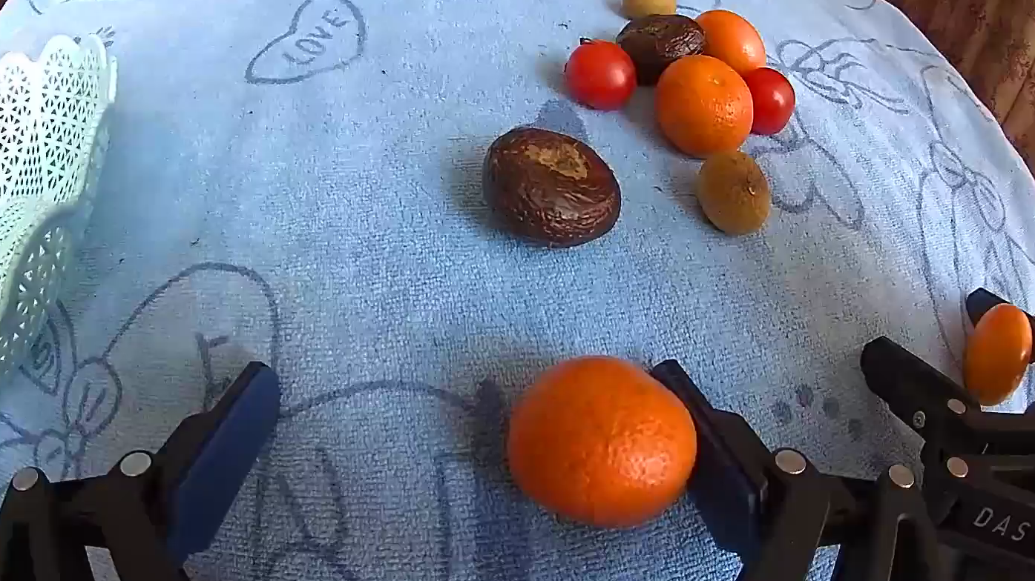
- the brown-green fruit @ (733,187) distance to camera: 5 in
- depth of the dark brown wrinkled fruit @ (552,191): 5 in
